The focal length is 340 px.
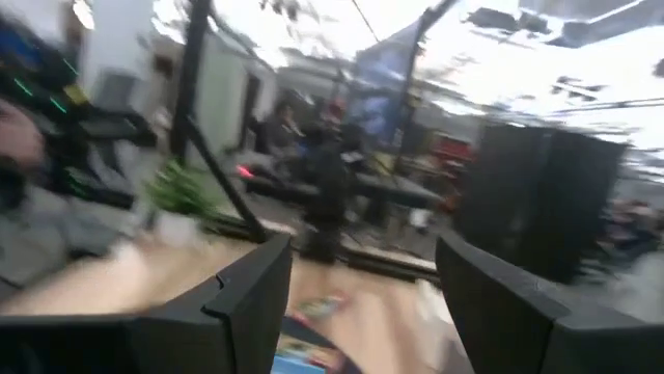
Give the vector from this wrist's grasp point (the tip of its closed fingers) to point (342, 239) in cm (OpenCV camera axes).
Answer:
(1.5, 9.6, 68.1)

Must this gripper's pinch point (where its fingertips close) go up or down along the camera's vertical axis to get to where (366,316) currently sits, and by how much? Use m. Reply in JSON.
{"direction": "down", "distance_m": 0.197}

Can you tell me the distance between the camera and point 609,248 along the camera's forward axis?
4.02 metres

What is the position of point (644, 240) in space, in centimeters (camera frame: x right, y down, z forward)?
(368.8, 58.8, 394.8)

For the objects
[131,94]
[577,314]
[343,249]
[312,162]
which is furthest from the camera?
[131,94]

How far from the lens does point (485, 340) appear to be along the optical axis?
0.08 metres

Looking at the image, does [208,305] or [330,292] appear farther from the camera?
[330,292]

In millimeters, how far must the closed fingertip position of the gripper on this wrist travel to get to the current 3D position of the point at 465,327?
37

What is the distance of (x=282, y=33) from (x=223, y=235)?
3590 mm

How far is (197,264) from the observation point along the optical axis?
1.958 feet

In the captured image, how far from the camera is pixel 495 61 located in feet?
14.39

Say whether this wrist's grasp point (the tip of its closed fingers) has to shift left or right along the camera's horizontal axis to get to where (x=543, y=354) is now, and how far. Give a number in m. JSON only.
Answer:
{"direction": "right", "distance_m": 0.027}

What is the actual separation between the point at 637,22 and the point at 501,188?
2.62m

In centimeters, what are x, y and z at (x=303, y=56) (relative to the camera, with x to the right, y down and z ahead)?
(-32.4, -151.4, 382.0)

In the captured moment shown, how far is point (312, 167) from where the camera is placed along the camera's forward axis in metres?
0.61

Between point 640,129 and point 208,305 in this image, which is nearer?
point 208,305

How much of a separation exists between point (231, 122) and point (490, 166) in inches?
126.66

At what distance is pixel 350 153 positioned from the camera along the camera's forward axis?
2.032ft

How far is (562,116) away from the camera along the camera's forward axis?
4.36 metres

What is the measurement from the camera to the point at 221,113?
4.04 metres

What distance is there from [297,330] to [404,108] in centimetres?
79.6

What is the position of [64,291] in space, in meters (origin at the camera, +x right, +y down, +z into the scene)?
(-0.348, 0.131, 0.436)

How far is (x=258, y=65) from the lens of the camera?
3888mm

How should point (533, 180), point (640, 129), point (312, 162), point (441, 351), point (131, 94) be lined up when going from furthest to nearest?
point (640, 129)
point (533, 180)
point (131, 94)
point (312, 162)
point (441, 351)

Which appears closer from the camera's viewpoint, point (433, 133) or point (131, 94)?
point (131, 94)

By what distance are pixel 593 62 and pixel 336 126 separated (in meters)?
5.03

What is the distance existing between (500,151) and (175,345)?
4.55 m
